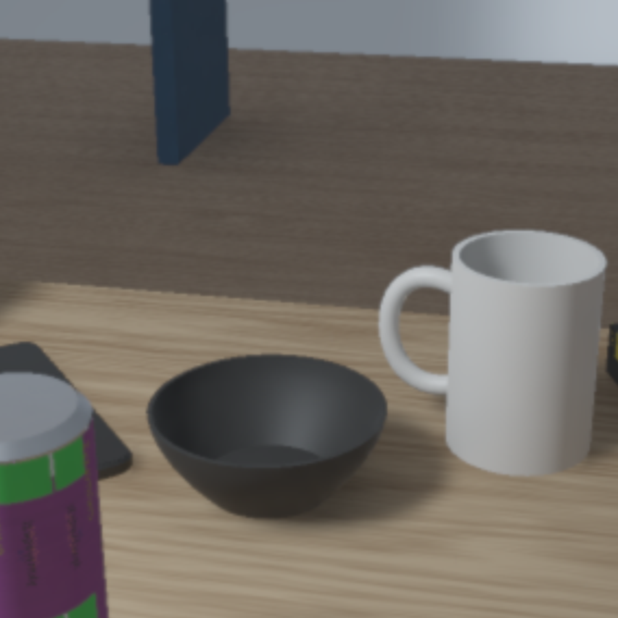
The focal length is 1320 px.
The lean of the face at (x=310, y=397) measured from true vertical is 30°.
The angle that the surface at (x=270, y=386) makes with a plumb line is 27°.
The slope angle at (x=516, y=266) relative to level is 90°.
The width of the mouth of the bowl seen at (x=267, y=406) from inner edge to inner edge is 10 centimeters.
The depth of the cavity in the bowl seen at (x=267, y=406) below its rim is 4 centimeters.
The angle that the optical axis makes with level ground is 24°.
